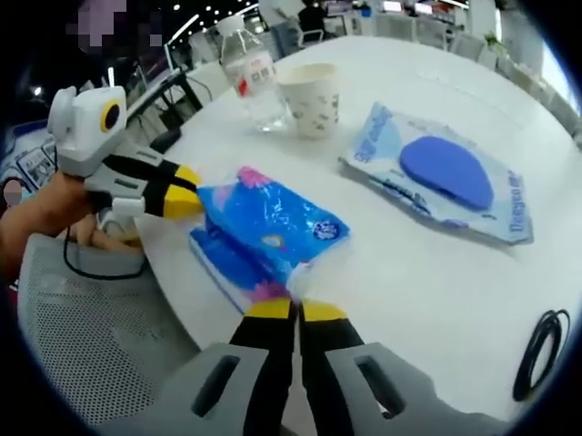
The additional distance from the camera to the surface at (316, 137), beyond the surface at (440, 203), is 86 millimeters.
The additional distance from the camera to the surface at (217, 113), beyond the surface at (172, 207), is 225 millimeters.
From where the picture was taken, the surface at (202, 209) is about 164 millimeters away.
The surface at (185, 261) lies at roughly 179 millimeters from the camera.
The real-world distance between the surface at (217, 113) and the surface at (172, 207) is approximately 325 millimeters.
